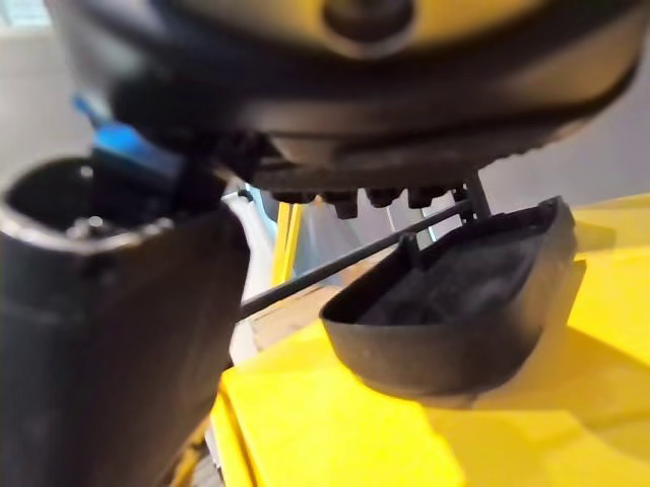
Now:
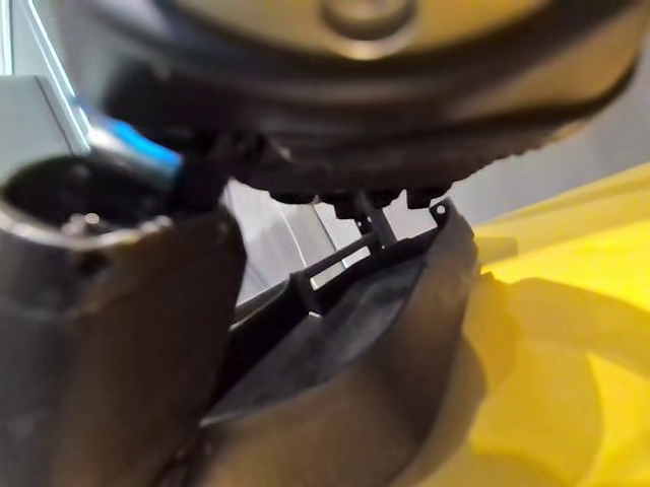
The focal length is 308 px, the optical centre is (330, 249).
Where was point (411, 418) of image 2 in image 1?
[500, 352]
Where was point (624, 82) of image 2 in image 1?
on the gripper
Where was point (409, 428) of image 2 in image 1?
[498, 357]
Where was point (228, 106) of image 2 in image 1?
on the gripper
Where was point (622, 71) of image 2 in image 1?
on the gripper
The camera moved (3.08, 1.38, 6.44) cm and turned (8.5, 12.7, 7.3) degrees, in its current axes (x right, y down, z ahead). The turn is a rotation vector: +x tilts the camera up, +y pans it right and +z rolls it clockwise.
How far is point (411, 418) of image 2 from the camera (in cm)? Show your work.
In image 1: (500, 352)
Lens distortion: small
Corrected for the turn = (500, 352) rotated by (-8.5, -12.7, -7.3) degrees = (440, 375)
Disparity in y = 375 − 418 = -43 px
Pixels from centre = 375 − 249 = 126 px
Depth = (focal length × move down − pixels from centre × move ahead) ÷ disparity = (308 × 1.38 − 126 × 6.44) ÷ (-43) = (425.04 − 811.44) ÷ (-43) = -386.4 ÷ (-43) = 9.0 cm
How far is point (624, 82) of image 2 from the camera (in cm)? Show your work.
In image 1: it moves with the camera, so can't triangulate
Estimated depth ≈ 6.6 cm
